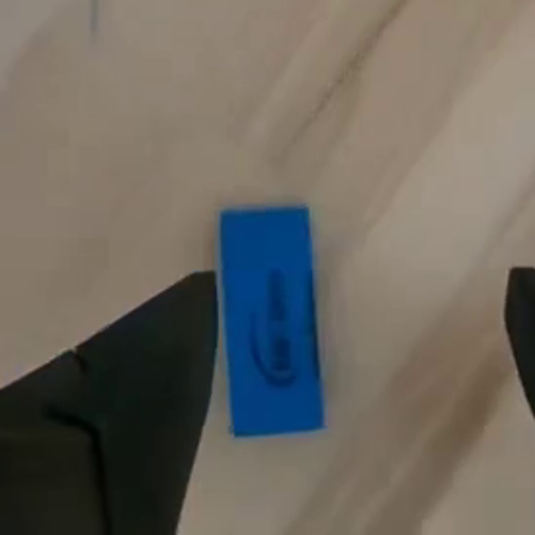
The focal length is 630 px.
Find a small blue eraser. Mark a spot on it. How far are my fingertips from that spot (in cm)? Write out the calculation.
Where the fingertips would meet: pixel (361, 294), depth ≈ 10.9 cm
Small blue eraser: pixel (264, 233), depth ≈ 14.2 cm
Ahead = object depth − fingertip depth = 14.2 − 10.9 = 3.3 cm
Right of the fingertips ≈ -1.8 cm
Down from the fingertips ≈ -0.8 cm
Straight-line distance = √(ahead² + right² + down²) = √(3.3² + (-1.8)² + (-0.8)²) = 3.8 cm
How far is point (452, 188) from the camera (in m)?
0.150
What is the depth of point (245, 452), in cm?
14.1
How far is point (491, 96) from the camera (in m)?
0.154
